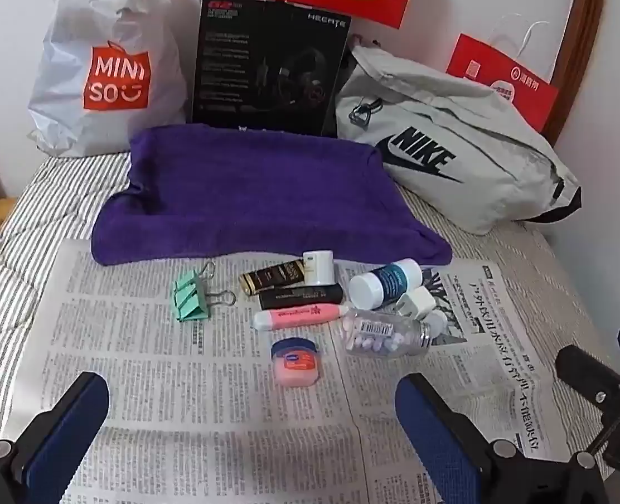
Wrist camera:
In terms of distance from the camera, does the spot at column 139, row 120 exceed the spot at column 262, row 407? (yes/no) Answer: Yes
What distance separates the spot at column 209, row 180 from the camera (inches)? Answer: 16.3 inches
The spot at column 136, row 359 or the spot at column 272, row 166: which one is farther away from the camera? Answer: The spot at column 272, row 166
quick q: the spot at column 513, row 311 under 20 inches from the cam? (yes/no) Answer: Yes
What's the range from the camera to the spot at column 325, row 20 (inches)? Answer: 16.0 inches
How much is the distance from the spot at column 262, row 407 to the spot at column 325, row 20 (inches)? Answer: 18.9 inches
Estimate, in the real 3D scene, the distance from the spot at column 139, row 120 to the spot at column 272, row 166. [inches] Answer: 7.8 inches
